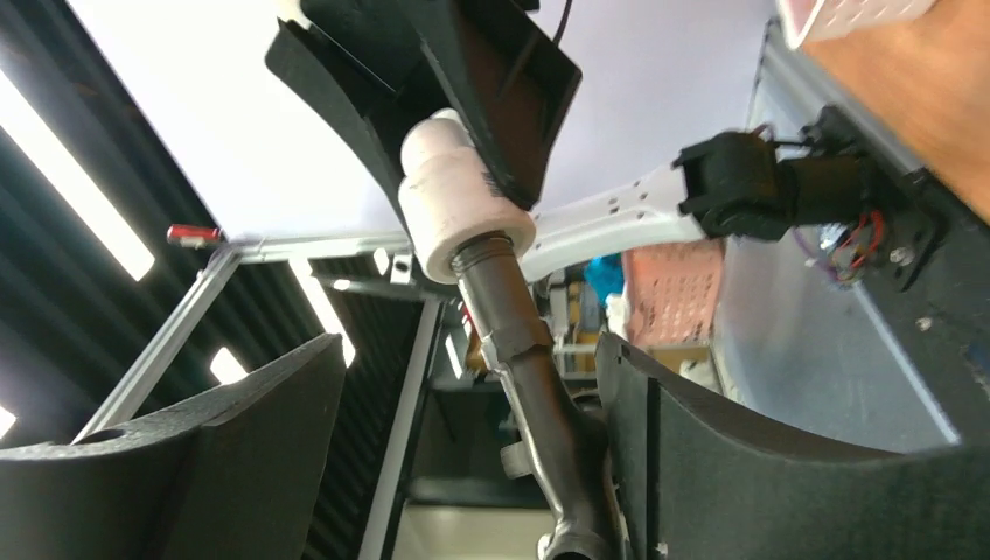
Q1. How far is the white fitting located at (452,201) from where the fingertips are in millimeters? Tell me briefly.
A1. Close to 42 mm.

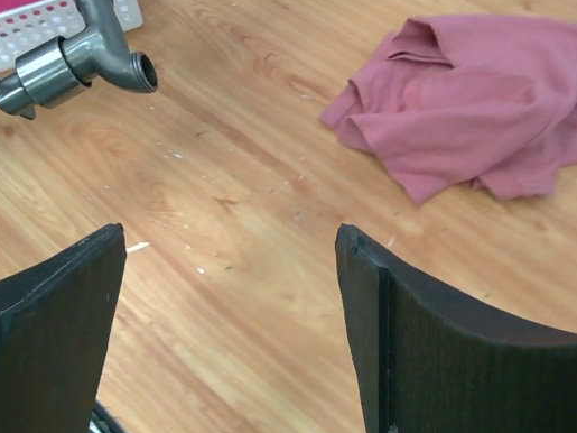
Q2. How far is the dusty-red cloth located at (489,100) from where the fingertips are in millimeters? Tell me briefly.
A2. Close to 378 mm.

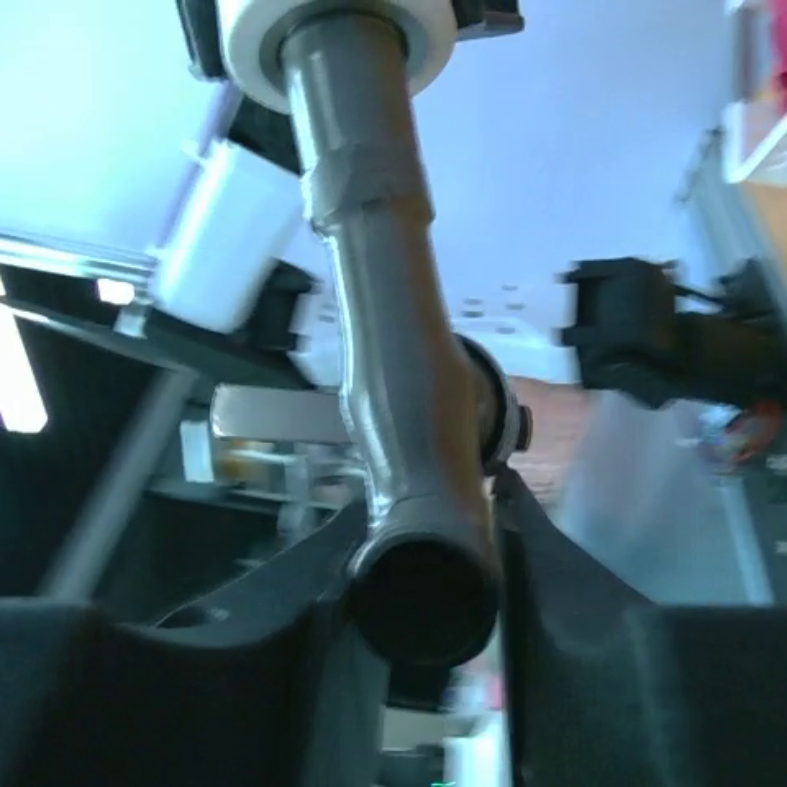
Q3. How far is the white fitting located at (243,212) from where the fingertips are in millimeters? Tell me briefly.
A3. Close to 271 mm.

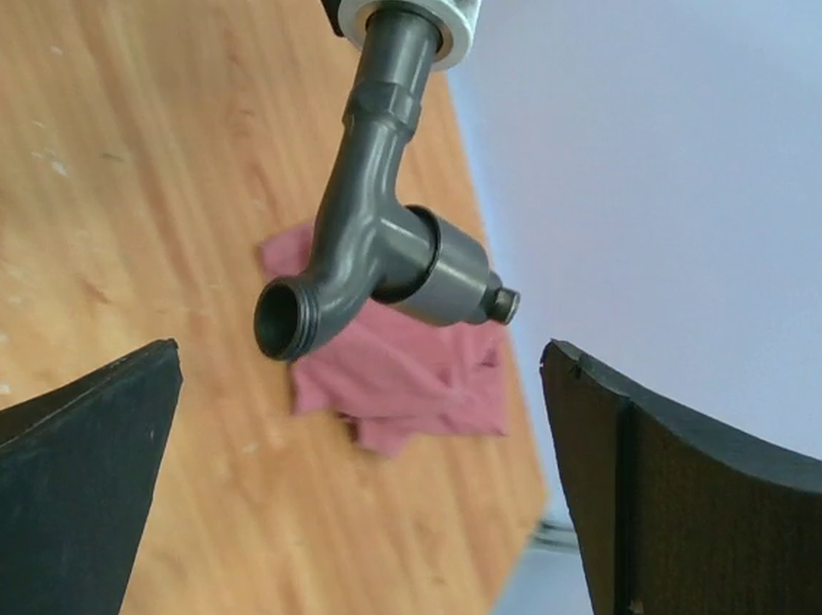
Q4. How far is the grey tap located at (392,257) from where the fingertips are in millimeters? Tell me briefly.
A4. Close to 26 mm.

